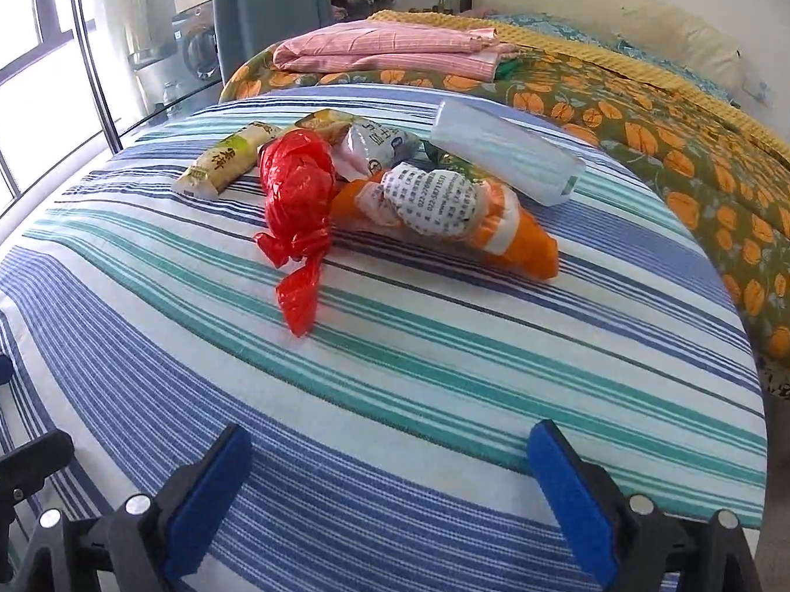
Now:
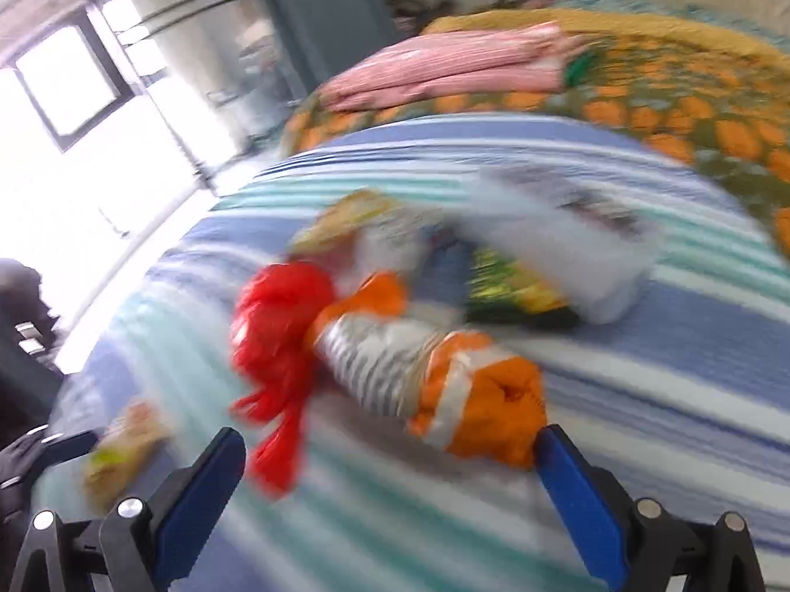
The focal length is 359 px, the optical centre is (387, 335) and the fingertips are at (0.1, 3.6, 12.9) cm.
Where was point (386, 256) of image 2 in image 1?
[369, 150]
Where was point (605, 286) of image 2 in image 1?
[546, 185]
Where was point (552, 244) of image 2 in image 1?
[507, 150]
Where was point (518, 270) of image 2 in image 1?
[475, 168]
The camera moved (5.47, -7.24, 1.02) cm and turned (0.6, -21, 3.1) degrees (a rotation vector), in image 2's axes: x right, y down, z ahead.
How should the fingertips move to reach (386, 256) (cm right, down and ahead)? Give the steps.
Match in image 1: (369, 150)
Lens distortion: too large to triangulate
Estimated depth ≈ 18.1 cm
Right of the camera = (x - centre x) × depth / focal length = (386 - 387) × 18.1 / 359 = -0.1 cm
Down from the camera = (y - centre y) × depth / focal length = (256 - 335) × 18.1 / 359 = -4.0 cm
Offset = (right, down, depth) - fingertips = (-0.1, -4.0, 18.1) - (0.1, 3.6, 12.9) = (-0.2, -7.6, 5.2) cm
If I closed now, would that point be between the fingertips? no
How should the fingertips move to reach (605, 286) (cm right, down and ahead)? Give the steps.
Match in image 1: (546, 185)
Lens distortion: too large to triangulate
Estimated depth ≈ 12.3 cm
Right of the camera ≈ 8.7 cm
Down from the camera ≈ -2.0 cm
Offset = (right, down, depth) - fingertips = (8.7, -2.0, 12.3) - (0.1, 3.6, 12.9) = (8.6, -5.6, -0.6) cm
If I closed now, would that point be between the fingertips? no
